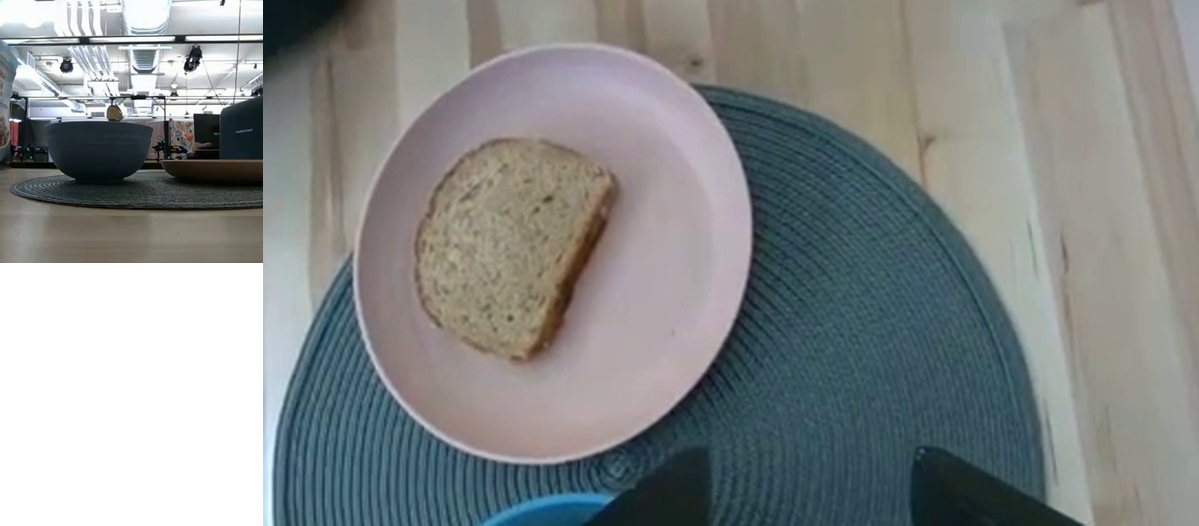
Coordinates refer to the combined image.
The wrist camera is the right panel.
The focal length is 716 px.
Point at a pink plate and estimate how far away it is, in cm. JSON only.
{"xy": [700, 260], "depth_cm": 32.7}
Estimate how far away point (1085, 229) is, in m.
0.302
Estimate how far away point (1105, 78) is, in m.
0.309
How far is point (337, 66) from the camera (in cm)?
39.3
